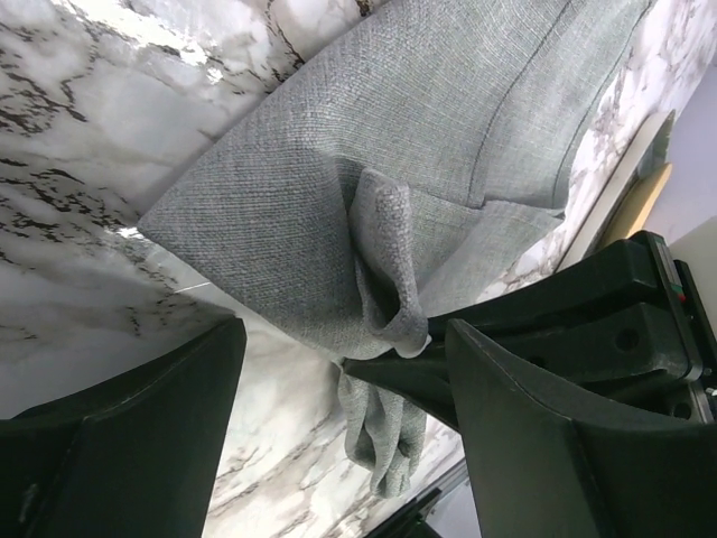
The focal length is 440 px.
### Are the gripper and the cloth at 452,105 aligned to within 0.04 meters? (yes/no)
No.

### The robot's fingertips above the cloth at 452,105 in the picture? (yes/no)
No.

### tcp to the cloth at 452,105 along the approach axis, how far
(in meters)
0.080 meters.

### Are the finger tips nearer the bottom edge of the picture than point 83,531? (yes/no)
No.

